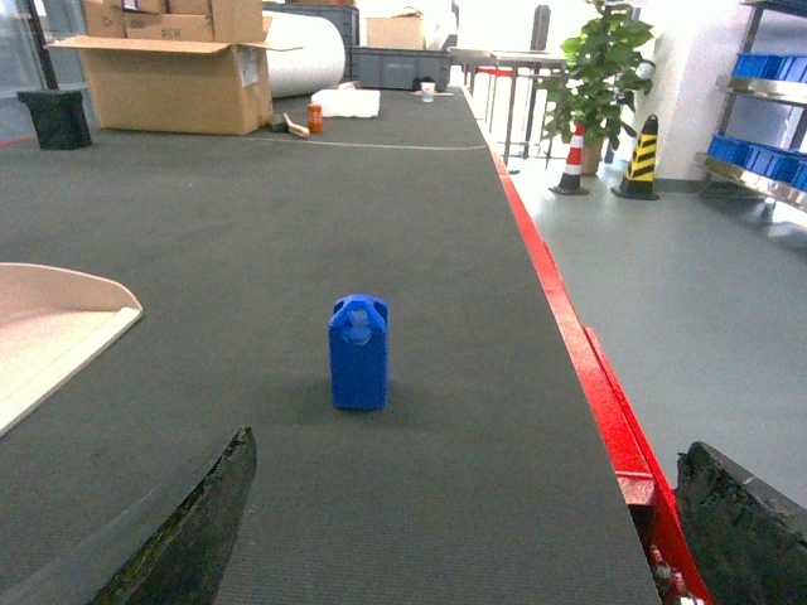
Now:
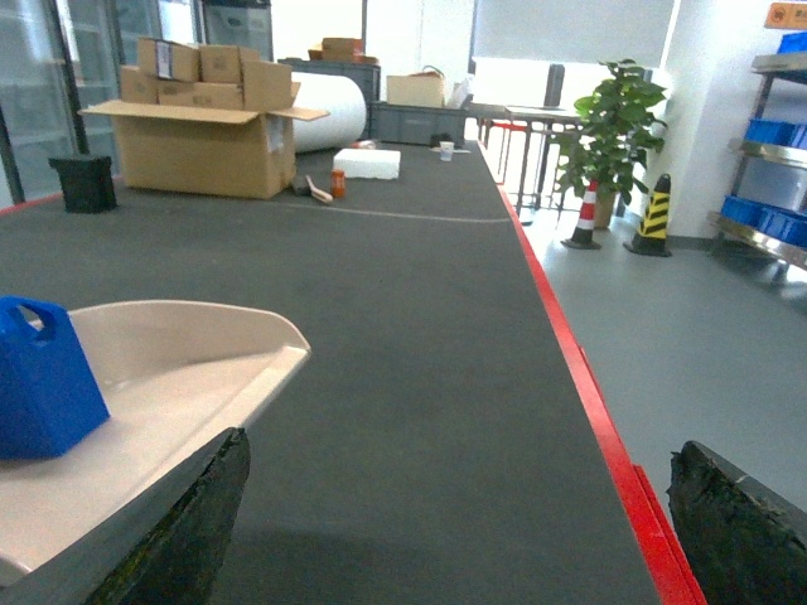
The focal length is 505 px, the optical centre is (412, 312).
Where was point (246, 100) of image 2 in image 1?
[216, 31]
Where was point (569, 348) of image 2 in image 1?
[534, 244]
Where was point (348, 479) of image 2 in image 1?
[313, 339]
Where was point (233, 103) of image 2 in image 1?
[203, 35]
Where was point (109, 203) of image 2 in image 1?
[83, 140]
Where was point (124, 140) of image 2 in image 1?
[94, 78]
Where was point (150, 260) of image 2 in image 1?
[126, 185]
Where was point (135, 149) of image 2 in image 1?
[106, 86]
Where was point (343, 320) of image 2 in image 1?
[316, 227]
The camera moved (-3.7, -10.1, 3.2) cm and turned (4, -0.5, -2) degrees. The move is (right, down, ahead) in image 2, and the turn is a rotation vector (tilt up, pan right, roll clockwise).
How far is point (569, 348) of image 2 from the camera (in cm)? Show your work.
Same point in image 1: (534, 244)
Lens distortion: small
Without the rotation = (534, 244) rotated by (-4, 0.5, 2) degrees = (540, 284)
Disparity in y = 284 − 348 = -64 px
Pixels from centre = 284 − 312 = -28 px
Depth = (focal length × move down − pixels from centre × move ahead) / disparity = (505 × (-10.1) − (-28) × 3.2) / (-64) = (-5100.5 − (-89.6)) / (-64) = -5010.9 / (-64) = 78.3 cm
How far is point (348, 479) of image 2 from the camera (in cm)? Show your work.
Same point in image 1: (313, 339)
Lens distortion: small
Without the rotation = (313, 339) rotated by (-4, 0.5, 2) degrees = (315, 371)
Disparity in y = 371 − 479 = -108 px
Pixels from centre = 371 − 312 = 59 px
Depth = (focal length × move down − pixels from centre × move ahead) / disparity = (505 × (-10.1) − 59 × 3.2) / (-108) = (-5100.5 − 188.8) / (-108) = -5289.3 / (-108) = 49.0 cm
